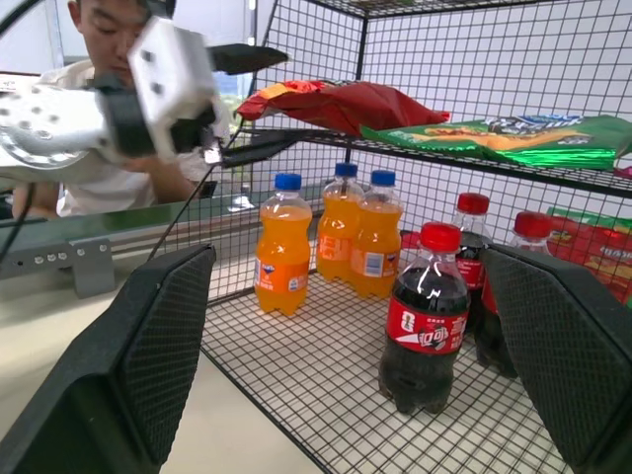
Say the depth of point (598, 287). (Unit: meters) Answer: 0.070 meters.
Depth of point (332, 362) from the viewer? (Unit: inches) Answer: 15.0 inches.
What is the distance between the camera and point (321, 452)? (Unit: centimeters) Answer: 28.3 centimeters.
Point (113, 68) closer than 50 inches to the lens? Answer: Yep.
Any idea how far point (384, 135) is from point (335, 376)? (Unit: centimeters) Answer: 22.2 centimeters.
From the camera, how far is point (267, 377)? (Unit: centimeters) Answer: 35.4 centimeters.
